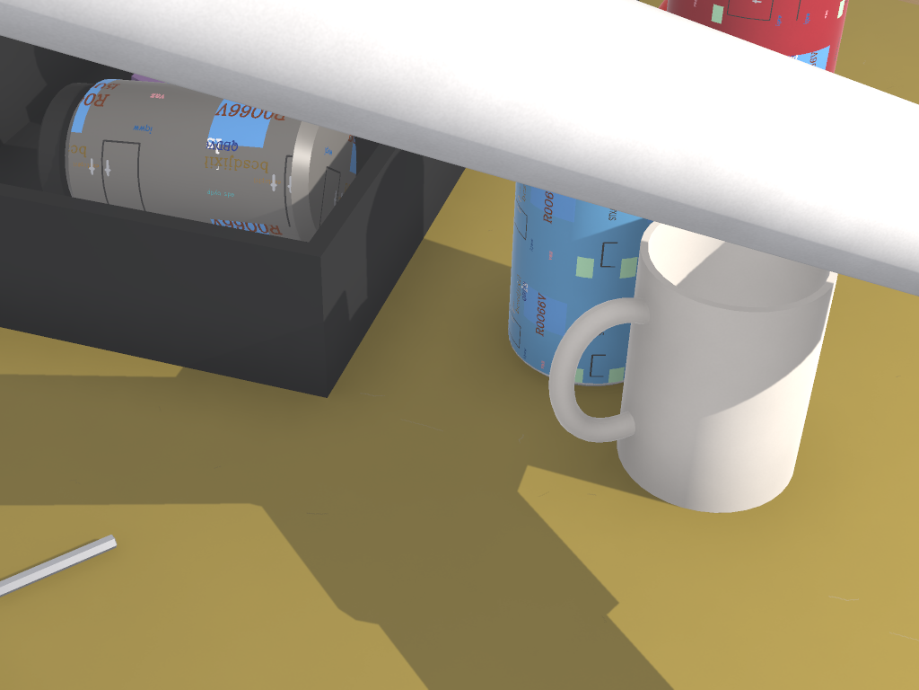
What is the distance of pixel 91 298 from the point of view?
24.61 inches

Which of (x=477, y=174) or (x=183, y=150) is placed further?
(x=477, y=174)

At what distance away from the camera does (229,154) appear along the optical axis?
2.089 ft

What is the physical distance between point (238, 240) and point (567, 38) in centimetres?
28.4

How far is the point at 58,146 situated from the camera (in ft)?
2.175

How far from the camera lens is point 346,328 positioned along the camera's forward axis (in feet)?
2.052

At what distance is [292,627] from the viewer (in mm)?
513

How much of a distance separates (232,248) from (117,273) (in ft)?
0.206

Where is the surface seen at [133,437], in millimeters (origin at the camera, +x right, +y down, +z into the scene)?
(-139, 40, 594)

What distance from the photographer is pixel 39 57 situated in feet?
2.627

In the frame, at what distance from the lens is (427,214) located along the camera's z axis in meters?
0.720

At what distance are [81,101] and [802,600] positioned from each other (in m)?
0.401

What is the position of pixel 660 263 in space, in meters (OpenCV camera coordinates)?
(0.081, -0.033, 0.565)

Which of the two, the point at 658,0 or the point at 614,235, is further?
the point at 658,0

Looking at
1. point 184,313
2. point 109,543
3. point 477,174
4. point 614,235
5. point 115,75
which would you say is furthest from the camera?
point 115,75

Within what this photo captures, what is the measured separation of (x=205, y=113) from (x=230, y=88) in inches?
13.73

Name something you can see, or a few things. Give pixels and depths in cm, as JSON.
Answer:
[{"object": "jar", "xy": [193, 157], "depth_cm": 64.1}]

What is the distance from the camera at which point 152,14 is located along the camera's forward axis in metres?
0.286
